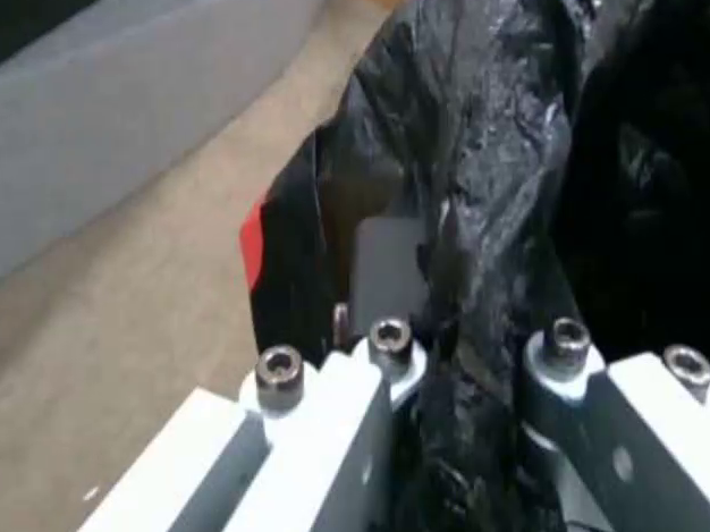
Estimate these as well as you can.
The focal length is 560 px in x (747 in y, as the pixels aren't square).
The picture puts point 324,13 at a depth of 41.5 in.
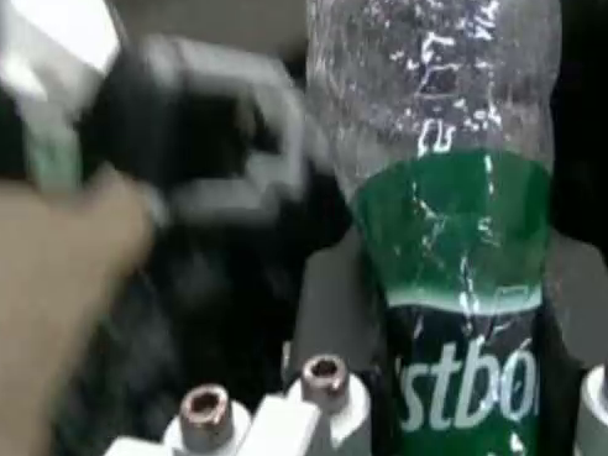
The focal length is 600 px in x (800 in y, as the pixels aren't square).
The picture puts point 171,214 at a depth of 7.9 in.
